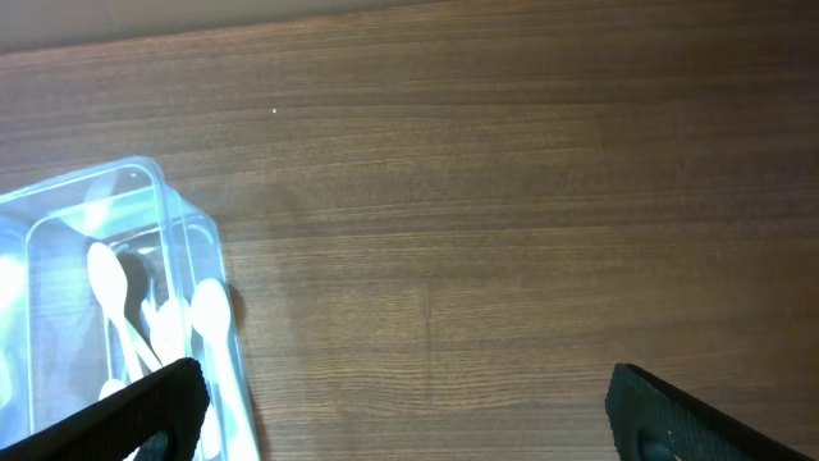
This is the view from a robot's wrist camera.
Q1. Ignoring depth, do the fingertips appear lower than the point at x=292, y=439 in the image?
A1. No.

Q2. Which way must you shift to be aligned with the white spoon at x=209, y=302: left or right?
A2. Left.

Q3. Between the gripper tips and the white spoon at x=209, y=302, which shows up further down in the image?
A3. The gripper tips.

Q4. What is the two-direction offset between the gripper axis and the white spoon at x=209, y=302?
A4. Left 0.164 meters / down 0.126 meters.

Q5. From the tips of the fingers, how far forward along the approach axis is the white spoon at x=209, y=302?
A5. About 0.213 meters.

